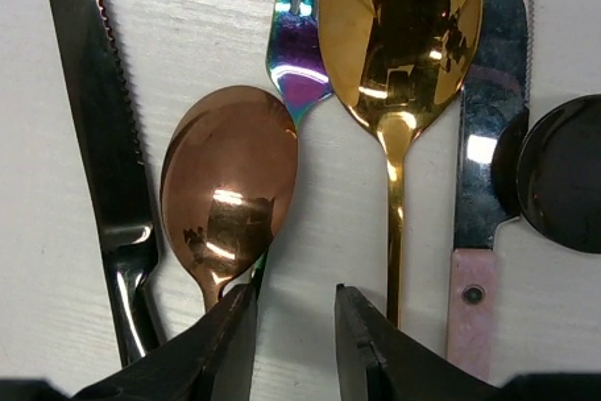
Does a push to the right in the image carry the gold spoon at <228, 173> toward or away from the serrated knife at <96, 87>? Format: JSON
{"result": "away from"}
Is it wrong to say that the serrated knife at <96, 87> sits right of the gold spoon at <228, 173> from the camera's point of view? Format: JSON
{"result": "yes"}
